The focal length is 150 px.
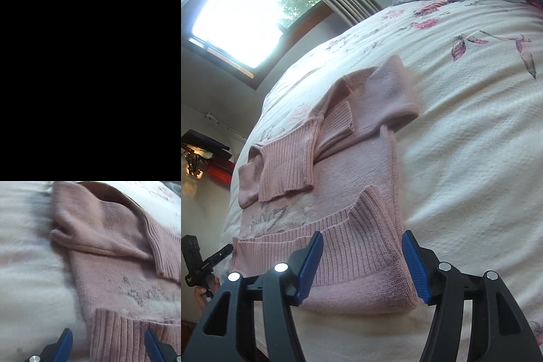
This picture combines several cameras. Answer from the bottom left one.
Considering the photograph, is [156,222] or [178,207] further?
[178,207]

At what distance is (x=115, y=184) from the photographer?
440 millimetres

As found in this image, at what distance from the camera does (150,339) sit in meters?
0.09

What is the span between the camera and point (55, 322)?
13.1cm

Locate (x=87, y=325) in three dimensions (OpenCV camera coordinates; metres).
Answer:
(-0.003, 0.052, 0.137)

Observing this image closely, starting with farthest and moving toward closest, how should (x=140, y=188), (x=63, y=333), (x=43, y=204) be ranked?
(x=140, y=188), (x=43, y=204), (x=63, y=333)

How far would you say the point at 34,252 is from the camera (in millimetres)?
172

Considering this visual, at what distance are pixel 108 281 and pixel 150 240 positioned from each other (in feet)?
0.45

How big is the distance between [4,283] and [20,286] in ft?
0.06

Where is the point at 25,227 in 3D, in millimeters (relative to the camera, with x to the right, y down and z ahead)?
(-93, -66, 191)

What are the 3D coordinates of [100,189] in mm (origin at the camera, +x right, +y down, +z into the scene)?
(15, -171, 274)

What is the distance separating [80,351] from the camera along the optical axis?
0.12m

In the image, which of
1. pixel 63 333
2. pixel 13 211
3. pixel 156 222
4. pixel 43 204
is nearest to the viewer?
pixel 63 333

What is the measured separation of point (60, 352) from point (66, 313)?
58 millimetres

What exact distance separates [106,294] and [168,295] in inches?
4.63

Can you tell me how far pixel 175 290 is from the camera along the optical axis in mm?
233

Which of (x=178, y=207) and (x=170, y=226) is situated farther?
(x=178, y=207)

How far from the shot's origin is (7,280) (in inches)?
5.44

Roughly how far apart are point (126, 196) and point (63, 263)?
20.4 centimetres

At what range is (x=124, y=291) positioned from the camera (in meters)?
0.18

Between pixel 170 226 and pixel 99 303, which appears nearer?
pixel 99 303

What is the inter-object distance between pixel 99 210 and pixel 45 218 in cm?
9.6

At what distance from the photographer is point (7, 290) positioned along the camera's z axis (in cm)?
13.3
